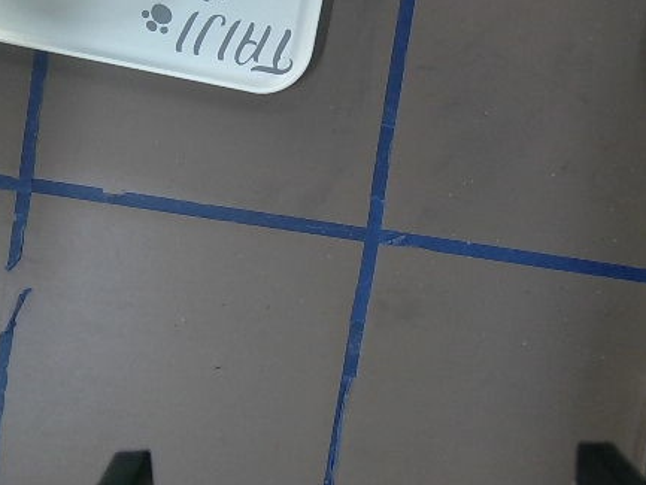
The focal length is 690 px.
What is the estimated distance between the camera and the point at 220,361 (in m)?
0.494

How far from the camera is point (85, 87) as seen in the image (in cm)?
47.1

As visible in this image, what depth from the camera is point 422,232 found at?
0.484 m

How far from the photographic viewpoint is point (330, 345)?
493mm

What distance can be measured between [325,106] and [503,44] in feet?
0.423

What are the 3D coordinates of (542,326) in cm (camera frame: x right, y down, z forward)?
(15.5, 5.9, 49.2)

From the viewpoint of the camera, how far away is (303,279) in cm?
48.8

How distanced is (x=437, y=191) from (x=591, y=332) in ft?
0.484

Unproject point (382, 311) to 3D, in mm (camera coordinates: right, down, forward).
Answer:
(42, 48, 490)

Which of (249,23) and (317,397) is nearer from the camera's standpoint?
(249,23)

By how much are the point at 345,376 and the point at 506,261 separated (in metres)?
0.140

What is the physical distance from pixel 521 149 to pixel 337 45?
0.146 metres

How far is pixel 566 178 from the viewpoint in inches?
18.87

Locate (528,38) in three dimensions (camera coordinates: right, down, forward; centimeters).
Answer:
(14.1, -14.0, 46.8)

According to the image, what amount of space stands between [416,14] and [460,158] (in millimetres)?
104

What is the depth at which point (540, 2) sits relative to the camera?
0.465 meters

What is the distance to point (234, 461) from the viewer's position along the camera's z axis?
19.80 inches

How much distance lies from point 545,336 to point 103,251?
31.6 centimetres

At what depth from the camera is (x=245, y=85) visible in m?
0.466

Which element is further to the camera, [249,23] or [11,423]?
[11,423]
